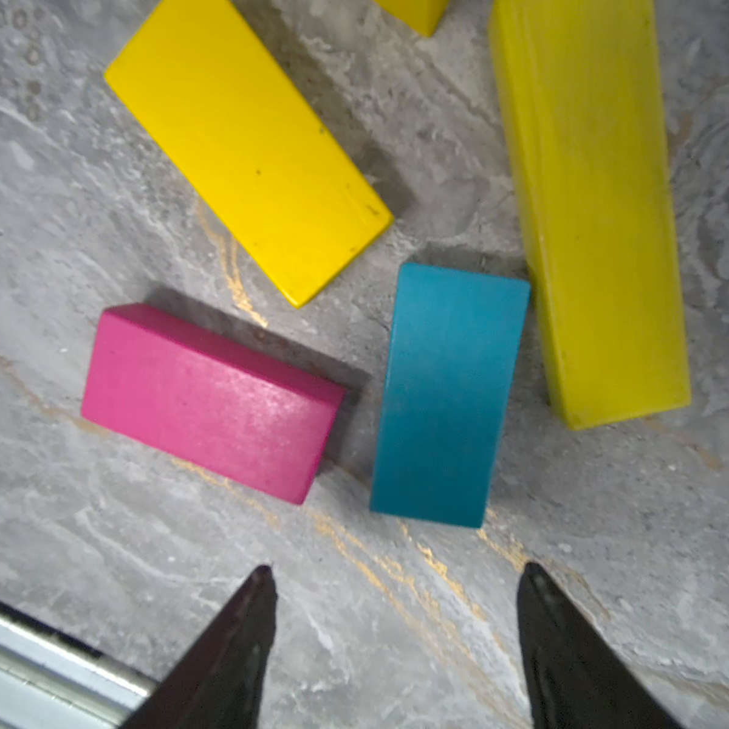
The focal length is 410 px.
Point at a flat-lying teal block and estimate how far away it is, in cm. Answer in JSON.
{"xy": [457, 327], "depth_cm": 9.6}
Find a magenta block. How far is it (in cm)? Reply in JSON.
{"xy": [181, 388], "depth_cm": 10.1}
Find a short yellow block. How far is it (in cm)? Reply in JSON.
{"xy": [197, 79], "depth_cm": 8.6}
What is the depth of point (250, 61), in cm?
8.5
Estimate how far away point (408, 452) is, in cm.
10.3
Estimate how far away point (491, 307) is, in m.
0.094
